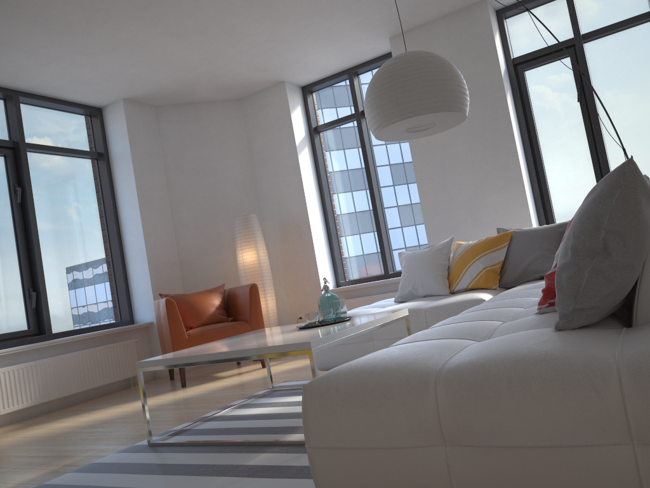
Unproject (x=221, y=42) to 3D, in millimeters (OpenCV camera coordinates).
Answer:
(-947, -1838, 5134)

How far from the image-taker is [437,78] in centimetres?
299

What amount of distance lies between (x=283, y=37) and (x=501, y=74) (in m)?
2.04

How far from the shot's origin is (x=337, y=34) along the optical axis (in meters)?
5.41

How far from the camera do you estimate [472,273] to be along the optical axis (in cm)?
406

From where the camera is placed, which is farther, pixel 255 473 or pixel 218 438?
pixel 218 438

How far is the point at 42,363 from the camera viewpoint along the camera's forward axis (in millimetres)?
4780

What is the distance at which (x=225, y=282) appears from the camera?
21.0 feet

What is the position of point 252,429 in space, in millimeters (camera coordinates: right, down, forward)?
(-369, 939, 2856)

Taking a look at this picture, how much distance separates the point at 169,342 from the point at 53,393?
1.06 meters

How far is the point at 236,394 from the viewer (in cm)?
404

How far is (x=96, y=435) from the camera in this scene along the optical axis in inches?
136

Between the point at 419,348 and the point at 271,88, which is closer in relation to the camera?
the point at 419,348

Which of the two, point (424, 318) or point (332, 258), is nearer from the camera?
point (424, 318)

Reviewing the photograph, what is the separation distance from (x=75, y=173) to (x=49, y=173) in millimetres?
297

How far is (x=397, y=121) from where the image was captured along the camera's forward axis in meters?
3.05

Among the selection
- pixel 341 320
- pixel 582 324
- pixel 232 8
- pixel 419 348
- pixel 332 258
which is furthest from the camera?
pixel 332 258

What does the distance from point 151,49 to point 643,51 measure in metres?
4.38

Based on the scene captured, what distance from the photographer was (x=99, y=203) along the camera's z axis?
240 inches

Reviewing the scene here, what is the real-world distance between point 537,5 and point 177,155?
407cm

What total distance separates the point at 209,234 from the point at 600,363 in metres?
5.54

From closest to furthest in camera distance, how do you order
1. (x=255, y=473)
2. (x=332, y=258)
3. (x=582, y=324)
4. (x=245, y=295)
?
(x=582, y=324), (x=255, y=473), (x=245, y=295), (x=332, y=258)

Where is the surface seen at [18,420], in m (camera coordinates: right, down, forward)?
(-2.51, 1.45, 4.62)
